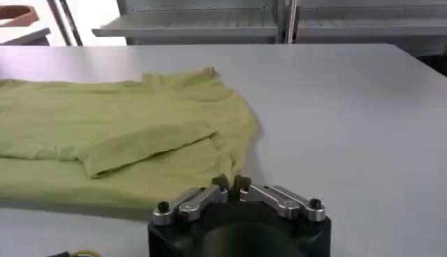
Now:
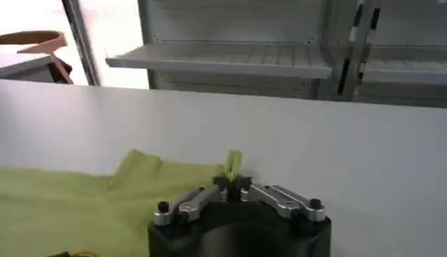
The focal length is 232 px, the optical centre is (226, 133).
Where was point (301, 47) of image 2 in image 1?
[257, 11]
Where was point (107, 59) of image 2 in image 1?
[93, 30]
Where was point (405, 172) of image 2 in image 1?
[288, 69]
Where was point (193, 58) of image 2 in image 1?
[169, 25]
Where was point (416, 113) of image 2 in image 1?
[309, 46]
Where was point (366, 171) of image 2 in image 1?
[270, 70]
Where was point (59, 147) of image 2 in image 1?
[106, 74]
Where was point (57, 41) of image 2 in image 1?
[30, 16]
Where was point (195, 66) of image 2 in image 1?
[171, 32]
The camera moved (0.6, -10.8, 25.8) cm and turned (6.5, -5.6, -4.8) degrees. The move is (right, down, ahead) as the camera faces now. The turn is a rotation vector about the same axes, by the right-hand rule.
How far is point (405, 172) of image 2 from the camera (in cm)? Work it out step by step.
Match in image 1: (288, 69)
Lens distortion: small
With the camera's turn undone = (288, 69) rotated by (-6.5, 5.6, 4.8) degrees = (315, 101)
Shift in x = 315 - 405 = -90 px
Pixels from centre = 315 - 226 = 89 px
Depth = (focal length * move right - pixels from centre * move ahead) / shift = (232 * 0.6 - 89 * 25.8) / (-90) = (139.2 - 2296.2) / (-90) = -2157 / (-90) = 24.0 cm
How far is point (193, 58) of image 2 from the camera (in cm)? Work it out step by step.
Match in image 1: (169, 25)
Lens distortion: small
With the camera's turn undone = (169, 25) rotated by (-6.5, 5.6, 4.8) degrees = (202, 54)
Shift in x = 202 - 193 = 9 px, too small to triangulate
Estimated depth ≈ 95.0 cm
